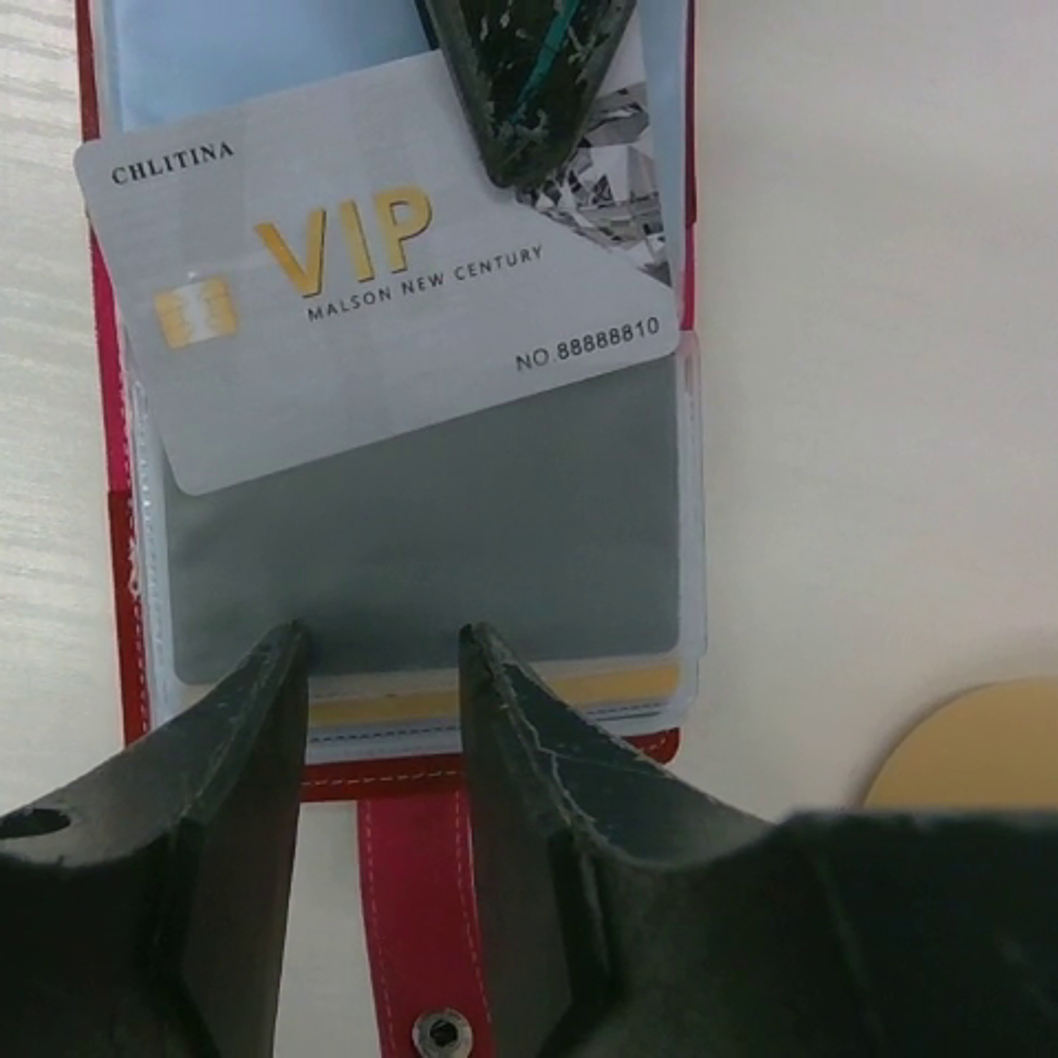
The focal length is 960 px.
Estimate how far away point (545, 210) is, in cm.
14.8
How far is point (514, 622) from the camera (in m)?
0.158
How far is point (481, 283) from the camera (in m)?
0.149
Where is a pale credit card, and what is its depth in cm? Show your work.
Position in the image: (364, 296)
Opposite edges: (123, 323), (656, 183)
Size in pixels = √((656 − 123)² + (323 − 183)²) = 551 px
True size ≈ 8.6 cm
Distance = focal length × true size / size in pixels = 960 × 8.6 / 551 = 15.0 cm
